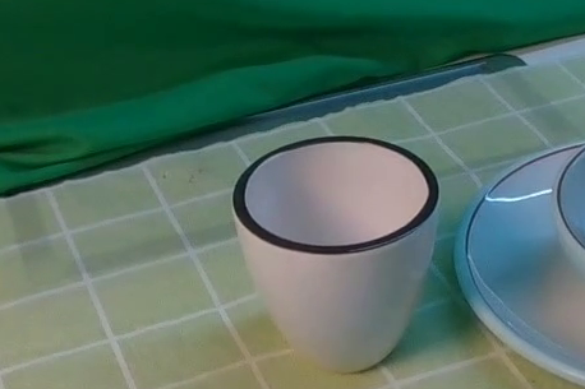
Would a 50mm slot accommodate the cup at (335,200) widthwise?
No
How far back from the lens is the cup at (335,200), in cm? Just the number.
45
